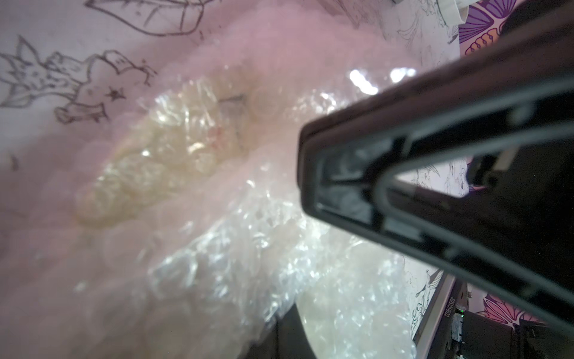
**Question:** Please report the distance between the lens and the spot at x=234, y=17. Reply in plain English.
**Answer:** The distance from the camera to the spot at x=234, y=17 is 3.6 inches.

**Question:** Okay, how far behind the spot at x=449, y=306 does the spot at x=495, y=21 sit? Reply in plain English.
**Answer:** Depth-wise, the spot at x=495, y=21 exceeds the spot at x=449, y=306 by 3.9 inches.

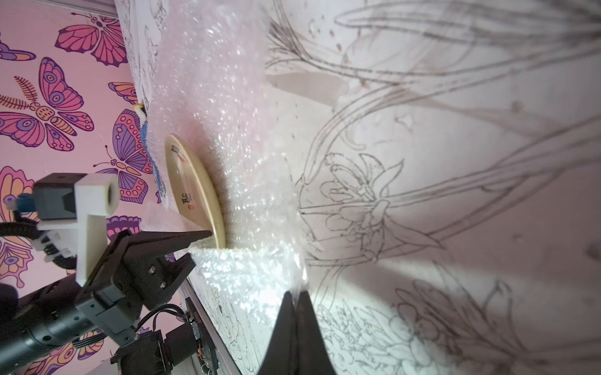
**Question:** Please report the distance between the lens and the spot at x=109, y=72. Reply in plain English.
**Answer:** The distance from the camera to the spot at x=109, y=72 is 23.6 inches.

**Question:** Okay, how far behind the spot at x=537, y=297 does the spot at x=398, y=250 sit? Reply in plain English.
**Answer:** Depth-wise, the spot at x=398, y=250 exceeds the spot at x=537, y=297 by 1.0 inches.

